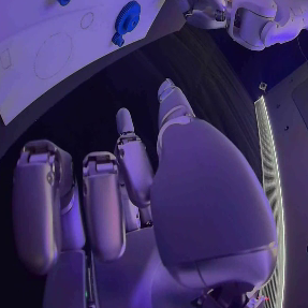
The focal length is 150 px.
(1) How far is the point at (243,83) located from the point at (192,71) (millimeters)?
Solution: About 1732 millimeters
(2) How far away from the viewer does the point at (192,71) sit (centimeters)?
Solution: About 122 centimeters
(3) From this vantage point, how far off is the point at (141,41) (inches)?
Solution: About 16 inches
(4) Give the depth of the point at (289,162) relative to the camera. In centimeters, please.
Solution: About 124 centimeters
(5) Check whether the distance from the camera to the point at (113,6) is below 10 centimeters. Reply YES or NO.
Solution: NO
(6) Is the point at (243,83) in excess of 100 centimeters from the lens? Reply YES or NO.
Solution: YES
